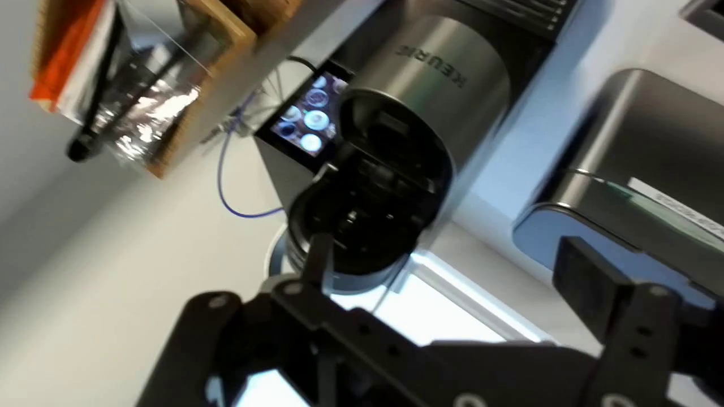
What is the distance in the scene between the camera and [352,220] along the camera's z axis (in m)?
0.364

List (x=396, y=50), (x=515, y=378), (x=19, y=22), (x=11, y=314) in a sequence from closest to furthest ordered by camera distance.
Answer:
(x=515, y=378) → (x=396, y=50) → (x=19, y=22) → (x=11, y=314)

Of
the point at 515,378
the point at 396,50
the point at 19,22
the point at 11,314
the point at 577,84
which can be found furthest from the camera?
the point at 11,314

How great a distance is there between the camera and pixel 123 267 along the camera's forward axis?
955 mm

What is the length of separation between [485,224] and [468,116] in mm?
698

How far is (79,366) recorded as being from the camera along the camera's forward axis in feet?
2.908

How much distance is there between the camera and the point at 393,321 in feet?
3.437

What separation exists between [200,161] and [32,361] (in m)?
0.554

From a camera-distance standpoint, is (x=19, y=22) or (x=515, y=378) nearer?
(x=515, y=378)

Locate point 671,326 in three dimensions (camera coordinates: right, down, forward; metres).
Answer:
(0.069, 0.027, 0.094)

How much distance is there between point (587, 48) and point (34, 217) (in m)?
1.147

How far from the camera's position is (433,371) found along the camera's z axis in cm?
7.6

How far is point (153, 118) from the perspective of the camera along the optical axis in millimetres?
479

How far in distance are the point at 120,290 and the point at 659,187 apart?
1.020 metres

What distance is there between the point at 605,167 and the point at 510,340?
758mm

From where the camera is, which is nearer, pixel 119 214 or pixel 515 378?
pixel 515 378

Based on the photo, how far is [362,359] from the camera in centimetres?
8.2

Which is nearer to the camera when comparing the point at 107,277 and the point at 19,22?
the point at 19,22

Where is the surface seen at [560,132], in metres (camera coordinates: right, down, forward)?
(0.291, -0.108, 0.616)

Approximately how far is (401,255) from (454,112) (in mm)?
129

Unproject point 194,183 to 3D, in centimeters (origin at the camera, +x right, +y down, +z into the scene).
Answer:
(-42.6, -5.5, 103.9)

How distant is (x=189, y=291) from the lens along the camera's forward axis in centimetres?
96.3

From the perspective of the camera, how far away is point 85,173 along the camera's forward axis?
3.300 ft
